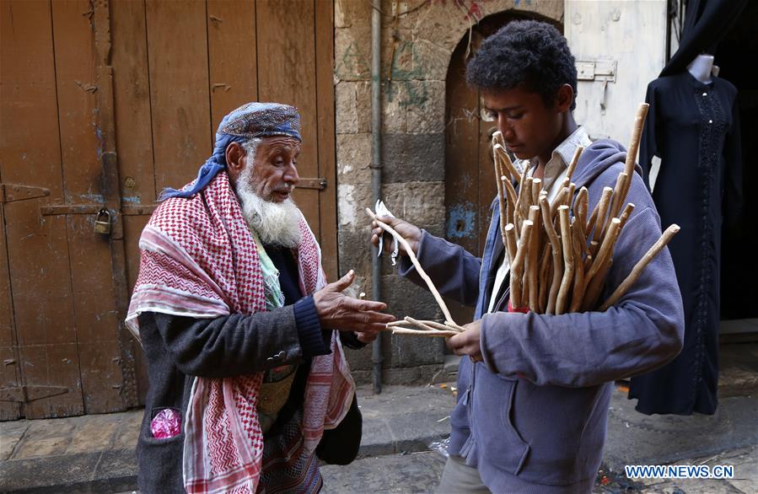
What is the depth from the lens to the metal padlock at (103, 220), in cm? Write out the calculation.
Edges: (104, 207), (102, 236)
Real size across the line of sight ~ 19.1 cm
Apparent size = sqrt((104 - 102)**2 + (236 - 207)**2) = 29 px
Focal length ~ 620 px
Distance from the camera = focal length * real size / apparent size = 620 * 19.1 / 29 = 408.3 cm
